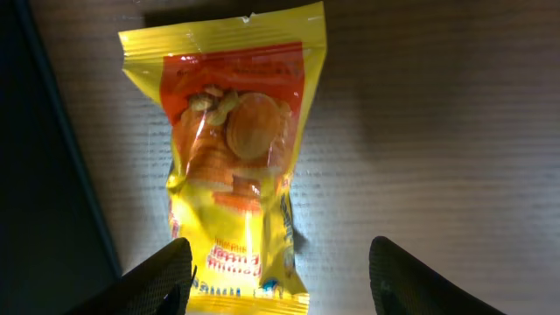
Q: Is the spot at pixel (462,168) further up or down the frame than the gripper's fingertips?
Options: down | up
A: up
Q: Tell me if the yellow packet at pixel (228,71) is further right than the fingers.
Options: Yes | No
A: No
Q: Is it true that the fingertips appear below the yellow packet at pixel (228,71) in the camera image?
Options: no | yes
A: yes
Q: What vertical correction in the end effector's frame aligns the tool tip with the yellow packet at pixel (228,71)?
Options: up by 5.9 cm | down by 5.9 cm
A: up by 5.9 cm
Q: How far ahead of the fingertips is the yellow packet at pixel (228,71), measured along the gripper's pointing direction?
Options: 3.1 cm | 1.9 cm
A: 1.9 cm
